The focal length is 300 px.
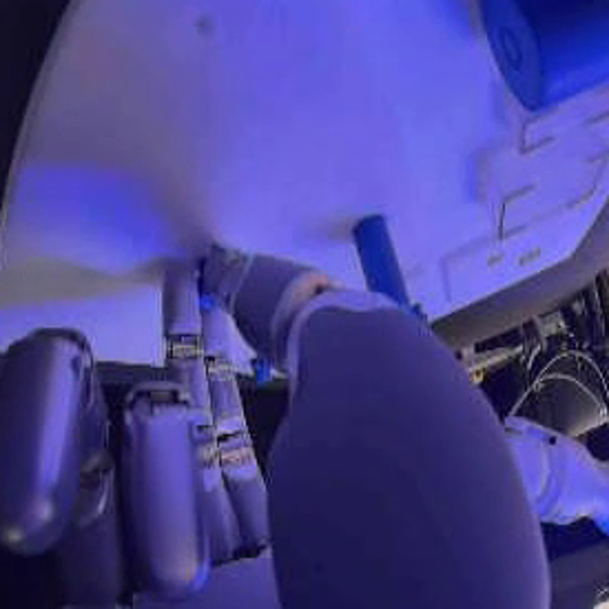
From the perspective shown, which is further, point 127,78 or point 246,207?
point 246,207

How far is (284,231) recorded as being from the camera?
13.1 cm

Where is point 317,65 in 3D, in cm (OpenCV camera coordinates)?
(0.4, -5.6, 7.8)

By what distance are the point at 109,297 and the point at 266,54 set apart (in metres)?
0.11

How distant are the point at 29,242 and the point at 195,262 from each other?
2.71 inches

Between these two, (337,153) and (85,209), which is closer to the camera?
(85,209)

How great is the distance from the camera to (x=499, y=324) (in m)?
0.53

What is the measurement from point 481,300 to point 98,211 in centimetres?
38.3

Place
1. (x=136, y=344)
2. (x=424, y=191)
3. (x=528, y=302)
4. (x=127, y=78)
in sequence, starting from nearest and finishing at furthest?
(x=127, y=78)
(x=424, y=191)
(x=136, y=344)
(x=528, y=302)

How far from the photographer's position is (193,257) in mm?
124

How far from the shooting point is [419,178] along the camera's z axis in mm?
130

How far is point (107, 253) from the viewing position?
0.334 feet

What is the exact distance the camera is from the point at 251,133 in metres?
0.09

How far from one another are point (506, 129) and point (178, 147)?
133mm

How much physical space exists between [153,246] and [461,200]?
15.5cm

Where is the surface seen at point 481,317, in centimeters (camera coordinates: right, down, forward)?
(28.5, 0.7, 43.5)

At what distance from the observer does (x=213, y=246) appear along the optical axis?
0.396ft

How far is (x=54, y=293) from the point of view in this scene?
104mm

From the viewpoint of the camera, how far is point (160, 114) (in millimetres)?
71

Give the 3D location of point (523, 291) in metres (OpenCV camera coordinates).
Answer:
(0.316, -0.029, 0.369)

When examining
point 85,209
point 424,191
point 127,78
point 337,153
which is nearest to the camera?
point 127,78

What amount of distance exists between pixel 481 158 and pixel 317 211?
0.275ft
